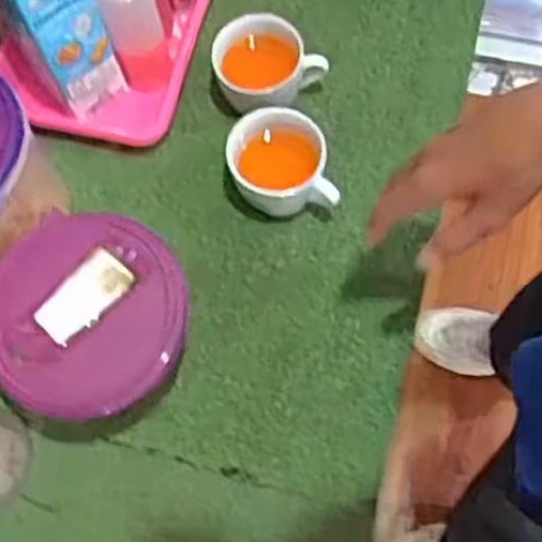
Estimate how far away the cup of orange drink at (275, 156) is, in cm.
72.2
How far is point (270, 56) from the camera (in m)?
0.731
